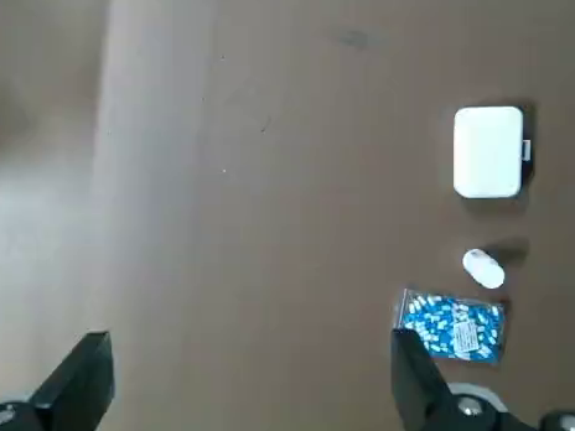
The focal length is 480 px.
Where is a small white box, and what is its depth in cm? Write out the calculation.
Location: (487, 133)
Opposite edges: (490, 107), (490, 197)
Size in pixels = 197 − 107 = 90 px
Physical size ≈ 10.7 cm
Depth = focal length × physical size / size in pixels = 480 × 10.7 / 90 = 57.1 cm
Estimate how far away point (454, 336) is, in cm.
61.7
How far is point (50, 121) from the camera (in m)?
0.607
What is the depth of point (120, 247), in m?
0.627
